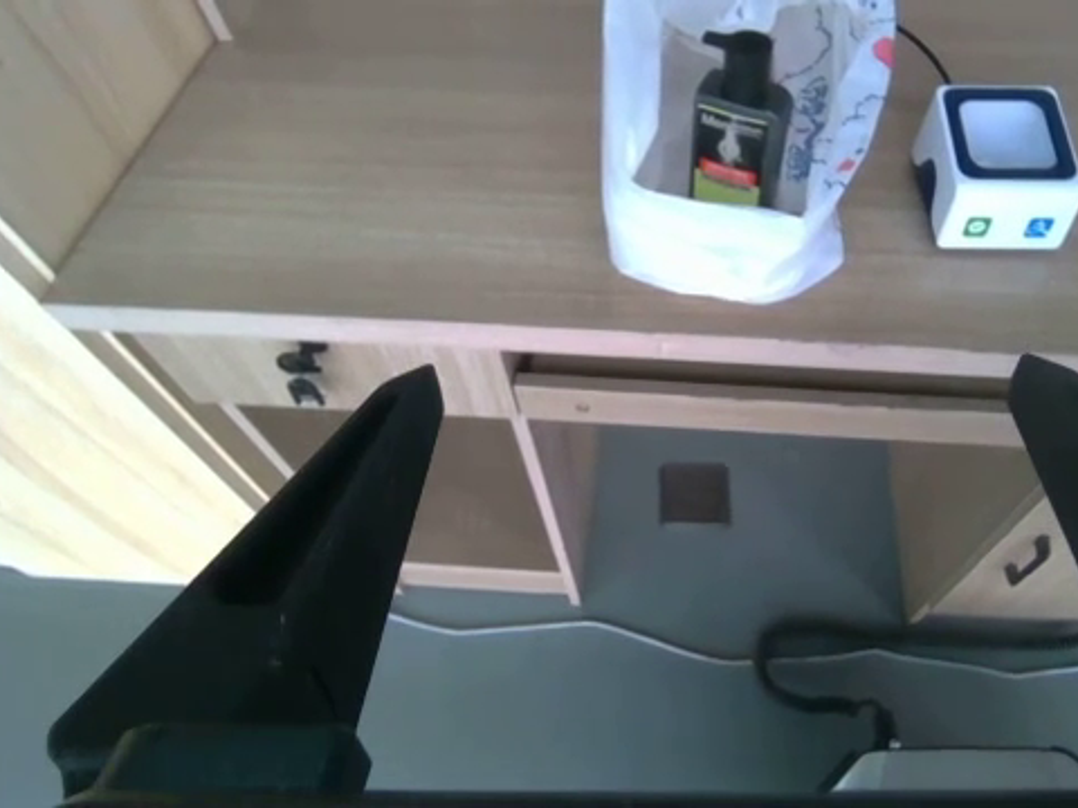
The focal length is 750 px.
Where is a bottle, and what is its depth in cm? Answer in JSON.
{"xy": [740, 102], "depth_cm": 49.4}
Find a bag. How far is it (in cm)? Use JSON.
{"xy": [701, 248], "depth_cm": 46.9}
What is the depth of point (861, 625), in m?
1.138
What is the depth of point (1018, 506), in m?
0.765
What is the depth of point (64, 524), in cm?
93.1
